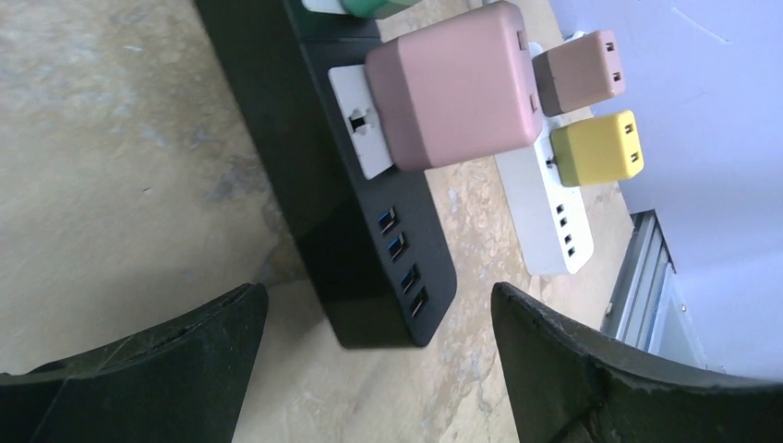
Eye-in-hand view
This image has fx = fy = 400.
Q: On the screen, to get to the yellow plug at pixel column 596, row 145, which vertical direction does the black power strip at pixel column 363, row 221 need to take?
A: up
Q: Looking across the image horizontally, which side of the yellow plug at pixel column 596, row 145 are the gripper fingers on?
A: left
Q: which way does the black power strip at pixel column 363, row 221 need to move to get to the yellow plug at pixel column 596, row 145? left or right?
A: right
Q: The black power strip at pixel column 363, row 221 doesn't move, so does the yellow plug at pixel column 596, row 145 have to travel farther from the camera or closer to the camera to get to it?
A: closer
